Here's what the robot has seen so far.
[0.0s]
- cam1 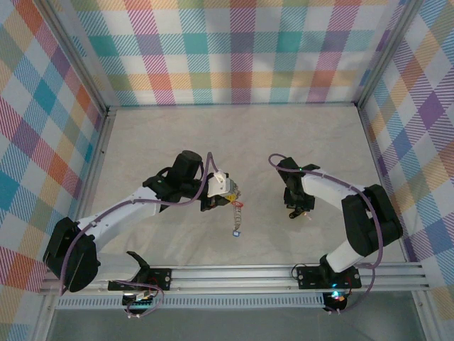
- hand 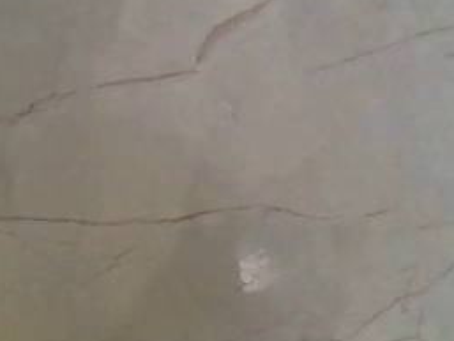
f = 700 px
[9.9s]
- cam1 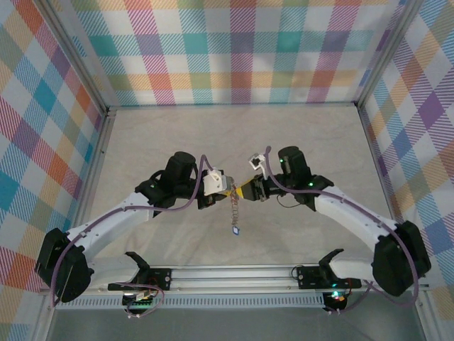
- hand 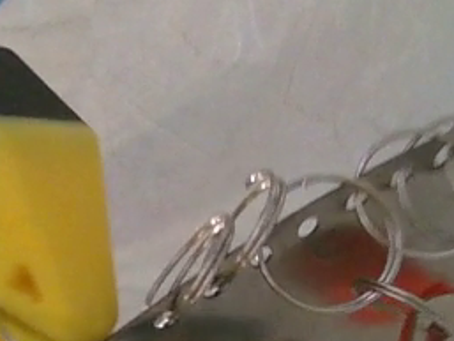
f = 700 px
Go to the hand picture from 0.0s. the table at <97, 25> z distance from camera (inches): 3.5
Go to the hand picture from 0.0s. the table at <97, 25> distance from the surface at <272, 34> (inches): 0.9
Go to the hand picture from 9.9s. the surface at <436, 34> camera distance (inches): 13.2
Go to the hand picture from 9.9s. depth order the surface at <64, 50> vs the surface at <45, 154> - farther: surface at <64, 50>
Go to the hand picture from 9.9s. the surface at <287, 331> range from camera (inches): 4.7
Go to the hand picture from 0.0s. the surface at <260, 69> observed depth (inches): 3.8
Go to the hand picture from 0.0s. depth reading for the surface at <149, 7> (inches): 3.5
